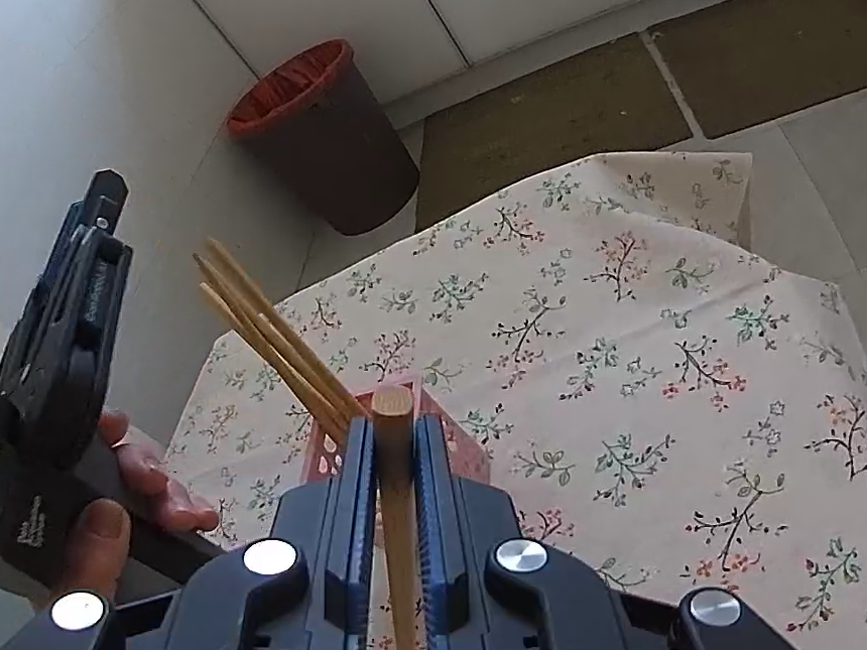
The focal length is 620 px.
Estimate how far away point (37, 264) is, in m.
0.692
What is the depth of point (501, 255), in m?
0.517
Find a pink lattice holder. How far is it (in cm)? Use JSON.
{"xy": [319, 453], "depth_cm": 35.7}
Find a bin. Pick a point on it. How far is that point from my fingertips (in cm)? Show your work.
Where the fingertips would meet: pixel (401, 457), depth ~ 12.9 cm
Bin: pixel (314, 117), depth ~ 98.9 cm
Ahead = object depth - fingertip depth = 98.9 - 12.9 = 86.0 cm
Right of the fingertips ~ -13.5 cm
Down from the fingertips ~ -31.2 cm
Distance = sqrt(ahead**2 + right**2 + down**2) = sqrt(86.0**2 + (-13.5)**2 + (-31.2)**2) = 92.5 cm
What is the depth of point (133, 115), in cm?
90.9
